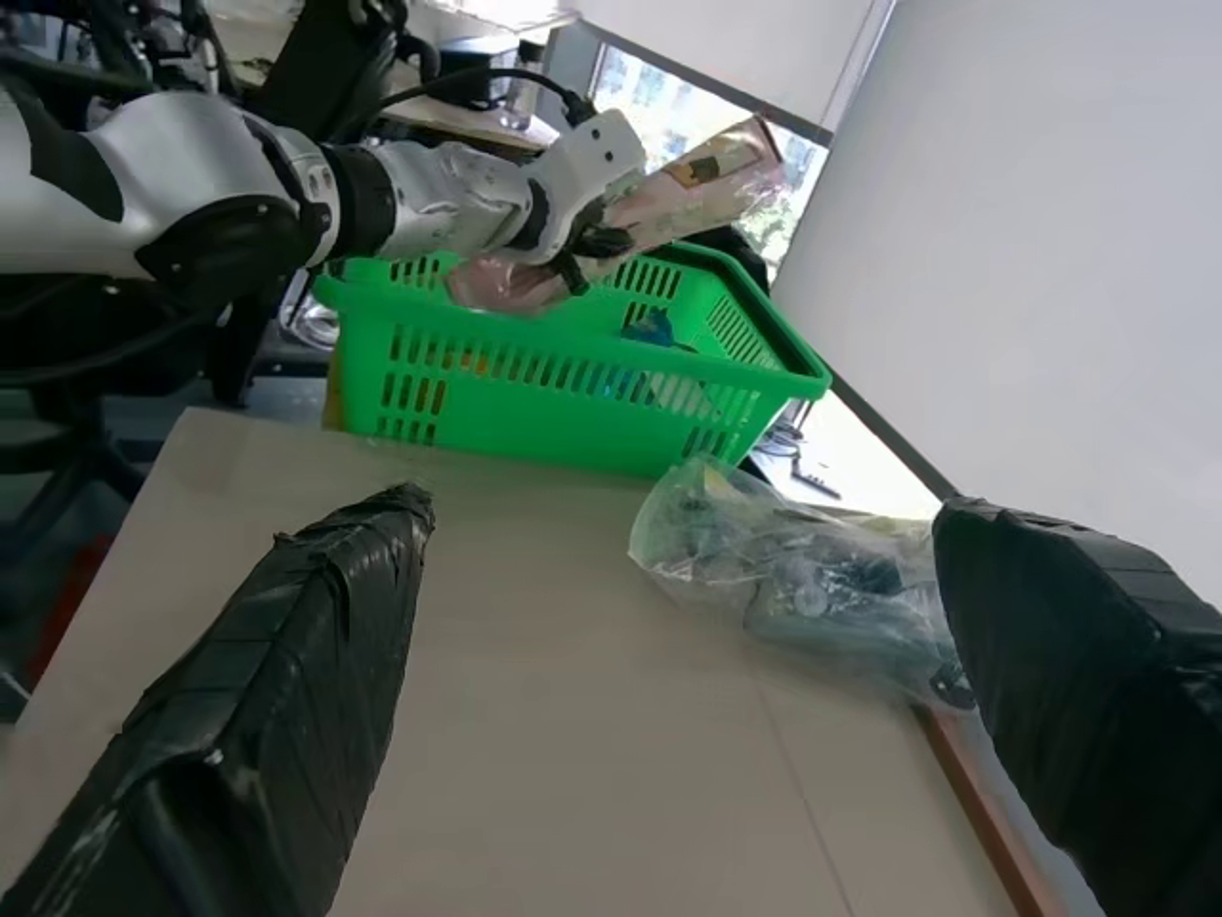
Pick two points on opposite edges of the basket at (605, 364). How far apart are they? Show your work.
Real size ≈ 34.9 cm
Endpoints: (328, 379), (814, 353)
Apparent size = √((814 − 328)² + (379 − 353)²) = 487 px
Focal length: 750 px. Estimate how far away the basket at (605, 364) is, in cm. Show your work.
Distance = focal length × real size ÷ apparent size = 750 × 34.9 ÷ 487 = 53.7 cm
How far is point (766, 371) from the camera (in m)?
0.516
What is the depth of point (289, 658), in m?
0.063
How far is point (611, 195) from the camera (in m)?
0.471
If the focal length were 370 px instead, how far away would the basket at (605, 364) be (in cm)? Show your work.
Distance = focal length × real size ÷ apparent size = 370 × 34.9 ÷ 487 = 26.5 cm
